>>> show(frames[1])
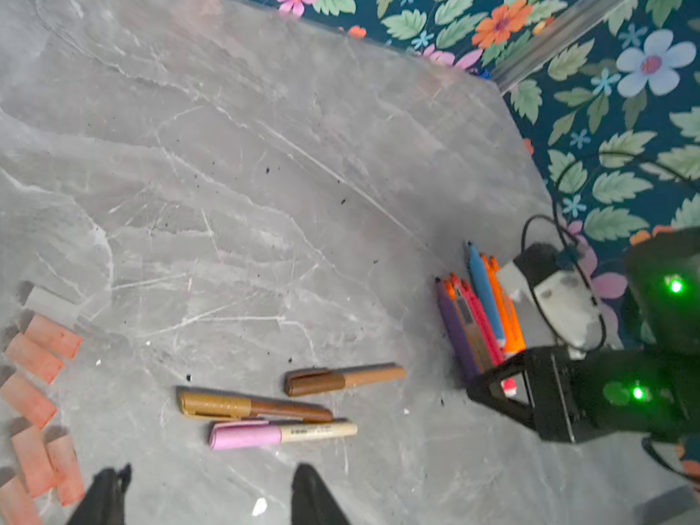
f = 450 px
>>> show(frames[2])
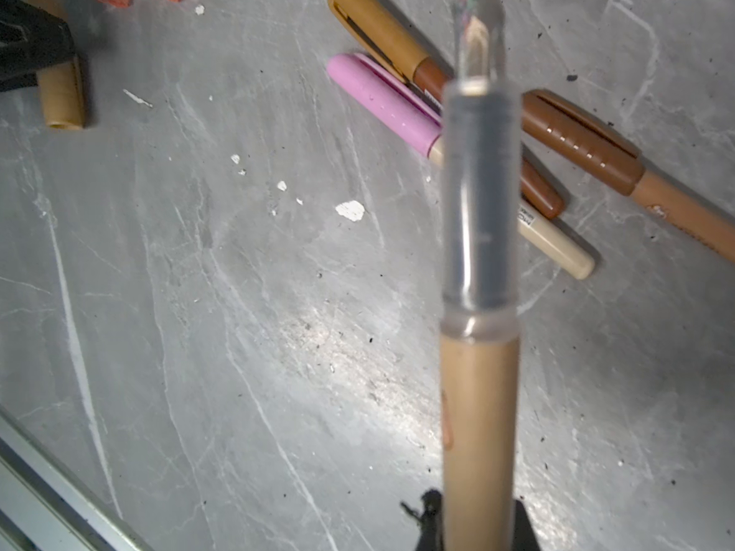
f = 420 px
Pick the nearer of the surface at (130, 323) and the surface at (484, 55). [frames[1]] The surface at (130, 323).
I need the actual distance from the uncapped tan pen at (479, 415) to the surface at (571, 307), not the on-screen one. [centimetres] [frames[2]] 11.9 cm.
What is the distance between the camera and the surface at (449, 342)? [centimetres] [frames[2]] 6.0 cm.
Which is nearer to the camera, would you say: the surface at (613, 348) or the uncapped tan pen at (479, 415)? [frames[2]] The uncapped tan pen at (479, 415).
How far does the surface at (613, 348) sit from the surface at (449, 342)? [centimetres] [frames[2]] 12.7 cm.
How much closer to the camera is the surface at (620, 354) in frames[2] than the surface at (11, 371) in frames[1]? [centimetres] 9.6 cm.
